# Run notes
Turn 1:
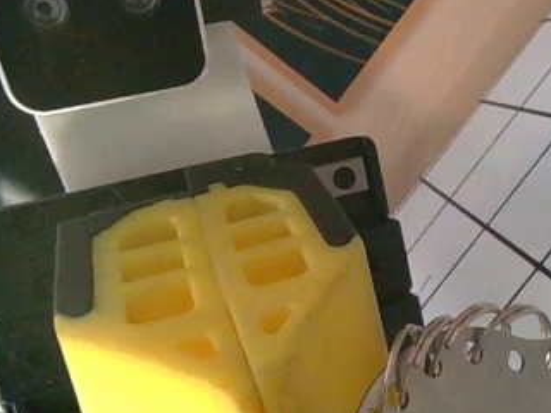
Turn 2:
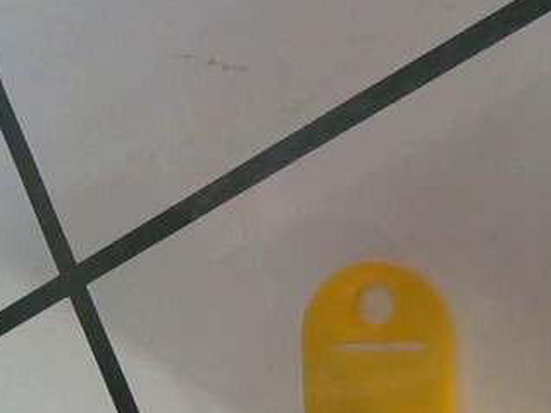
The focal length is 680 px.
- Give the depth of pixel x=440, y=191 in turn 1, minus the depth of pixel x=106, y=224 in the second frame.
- 51.2 centimeters
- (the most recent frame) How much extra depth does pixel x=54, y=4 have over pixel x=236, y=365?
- roughly 2.2 centimeters
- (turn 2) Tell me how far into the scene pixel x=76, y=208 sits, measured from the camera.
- roughly 12.1 centimeters
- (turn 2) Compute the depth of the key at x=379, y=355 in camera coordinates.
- roughly 9.5 centimeters
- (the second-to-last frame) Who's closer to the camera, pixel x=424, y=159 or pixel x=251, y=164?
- pixel x=251, y=164
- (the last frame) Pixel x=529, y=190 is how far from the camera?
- roughly 8.9 centimeters
